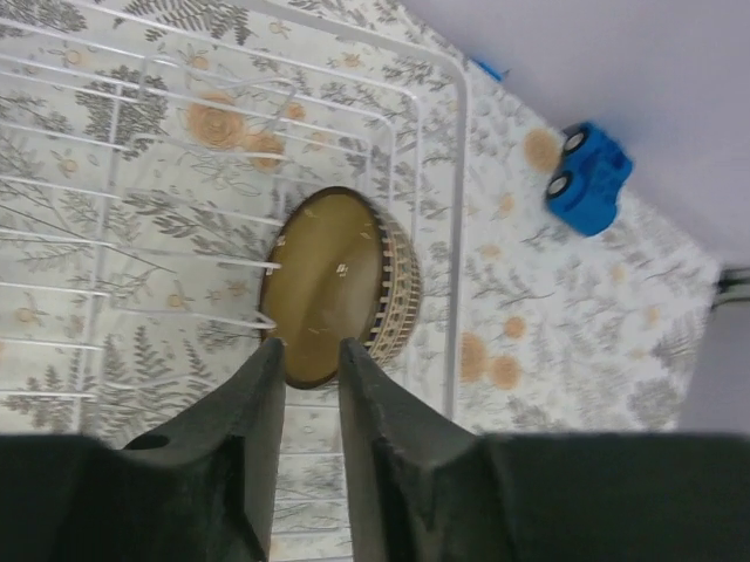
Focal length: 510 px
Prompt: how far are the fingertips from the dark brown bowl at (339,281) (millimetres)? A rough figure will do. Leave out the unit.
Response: 141

